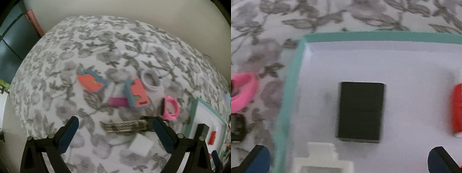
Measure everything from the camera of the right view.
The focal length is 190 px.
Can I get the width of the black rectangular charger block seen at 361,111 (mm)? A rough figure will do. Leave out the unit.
37
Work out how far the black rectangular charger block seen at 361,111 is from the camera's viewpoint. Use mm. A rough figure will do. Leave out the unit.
160
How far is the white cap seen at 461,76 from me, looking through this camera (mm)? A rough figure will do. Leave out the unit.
173
